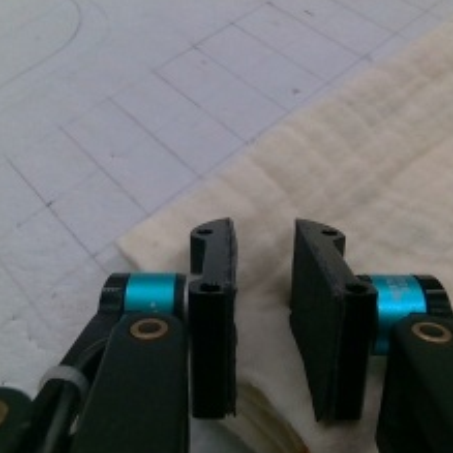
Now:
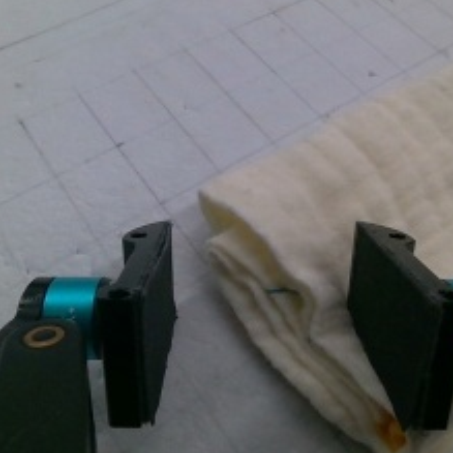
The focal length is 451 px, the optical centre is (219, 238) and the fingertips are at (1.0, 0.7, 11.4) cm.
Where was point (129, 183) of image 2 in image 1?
[60, 240]
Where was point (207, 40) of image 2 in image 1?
[131, 84]
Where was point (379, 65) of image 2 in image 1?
[303, 81]
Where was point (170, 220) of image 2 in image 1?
[102, 271]
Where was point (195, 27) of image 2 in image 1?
[118, 74]
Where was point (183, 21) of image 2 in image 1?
[106, 70]
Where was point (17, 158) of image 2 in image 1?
out of view
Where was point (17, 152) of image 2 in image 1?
out of view
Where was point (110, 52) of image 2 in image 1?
[37, 113]
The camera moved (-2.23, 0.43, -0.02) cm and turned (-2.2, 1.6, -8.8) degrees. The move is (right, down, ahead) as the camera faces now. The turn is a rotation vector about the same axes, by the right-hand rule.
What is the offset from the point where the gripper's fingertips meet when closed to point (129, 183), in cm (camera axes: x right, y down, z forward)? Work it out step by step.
In image 1: (60, 240)
Lens distortion: small
With the camera's turn undone = (60, 240) rotated by (2.2, -1.6, 8.8) degrees = (48, 197)
Shift in x = 48 - 129 = -81 px
Pixels from centre = 48 - 219 = -171 px
Depth = (focal length × move right - pixels from centre × move ahead) / shift = (451 × (-2.23) - (-171) × (-0.02)) / (-81) = (-1005.73 - 3.42) / (-81) = -1009.15 / (-81) = 12.5 cm
Right of the camera = (x - centre x) × depth / focal length = (129 - 219) × 12.5 / 451 = -2.5 cm
Down from the camera = (y - centre y) × depth / focal length = (183 - 238) × 12.5 / 451 = -1.5 cm
Offset = (right, down, depth) - fingertips = (-2.5, -1.5, 12.5) - (1.0, 0.7, 11.4) = (-3.5, -2.2, 1.1) cm
Would closing now pinch that exact spot? no
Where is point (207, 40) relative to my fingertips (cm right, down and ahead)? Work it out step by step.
In image 1: (131, 84)
Lens distortion: small
With the camera's turn undone = (131, 84) rotated by (2.2, -1.6, 8.8) degrees = (143, 51)
Shift in x = 143 - 207 = -64 px
Pixels from centre = 143 - 219 = -76 px
Depth = (focal length × move right - pixels from centre × move ahead) / shift = (451 × (-2.23) - (-76) × (-0.02)) / (-64) = (-1005.73 - 1.52) / (-64) = -1007.25 / (-64) = 15.7 cm
Right of the camera = (x - centre x) × depth / focal length = (207 - 219) × 15.7 / 451 = -0.4 cm
Down from the camera = (y - centre y) × depth / focal length = (40 - 238) × 15.7 / 451 = -6.9 cm
Offset = (right, down, depth) - fingertips = (-0.4, -6.9, 15.7) - (1.0, 0.7, 11.4) = (-1.4, -7.6, 4.3) cm
Would closing now pinch that exact spot? no
